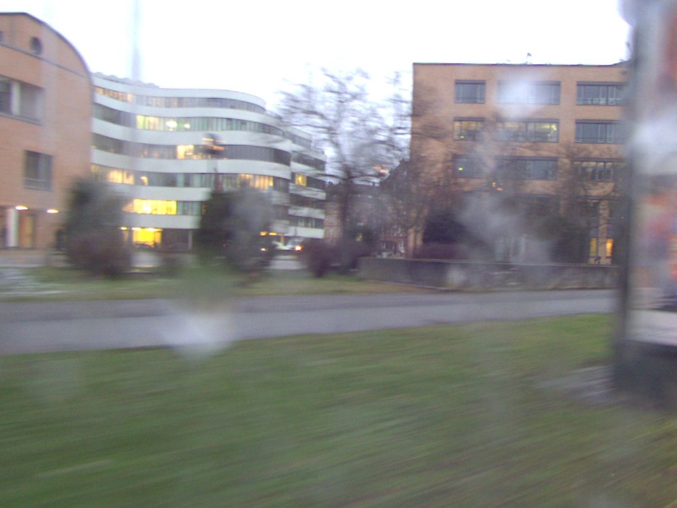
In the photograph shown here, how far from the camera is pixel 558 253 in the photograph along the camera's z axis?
2893cm

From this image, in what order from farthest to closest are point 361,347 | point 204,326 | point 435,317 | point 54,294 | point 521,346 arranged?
point 54,294
point 435,317
point 204,326
point 521,346
point 361,347

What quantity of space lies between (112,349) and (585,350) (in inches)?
231

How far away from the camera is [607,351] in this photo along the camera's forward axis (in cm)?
697

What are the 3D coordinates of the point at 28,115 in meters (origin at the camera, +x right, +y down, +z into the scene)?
(-21.69, -9.33, 43.33)

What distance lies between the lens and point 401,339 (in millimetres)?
7776

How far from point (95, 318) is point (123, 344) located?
88.0 inches

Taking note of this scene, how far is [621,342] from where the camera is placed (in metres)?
5.94

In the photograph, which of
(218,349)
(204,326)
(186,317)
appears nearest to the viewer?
(218,349)

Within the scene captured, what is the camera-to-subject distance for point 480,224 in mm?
27787

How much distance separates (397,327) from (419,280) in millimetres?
9249

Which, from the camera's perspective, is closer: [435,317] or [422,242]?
[435,317]

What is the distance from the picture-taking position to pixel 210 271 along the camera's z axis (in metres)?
18.8

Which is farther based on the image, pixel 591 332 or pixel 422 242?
pixel 422 242

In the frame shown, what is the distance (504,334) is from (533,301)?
6.19m

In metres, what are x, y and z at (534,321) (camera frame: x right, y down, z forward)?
(3.48, 1.14, 10.03)

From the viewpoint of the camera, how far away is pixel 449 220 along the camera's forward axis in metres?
26.0

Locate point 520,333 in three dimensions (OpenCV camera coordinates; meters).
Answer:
(2.80, 1.17, 8.70)

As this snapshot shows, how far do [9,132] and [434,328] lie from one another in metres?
39.0

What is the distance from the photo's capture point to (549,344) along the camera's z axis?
25.6 feet

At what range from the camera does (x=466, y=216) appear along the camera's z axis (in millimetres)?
26916

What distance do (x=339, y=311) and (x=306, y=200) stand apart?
30.7ft

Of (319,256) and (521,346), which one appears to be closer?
(521,346)
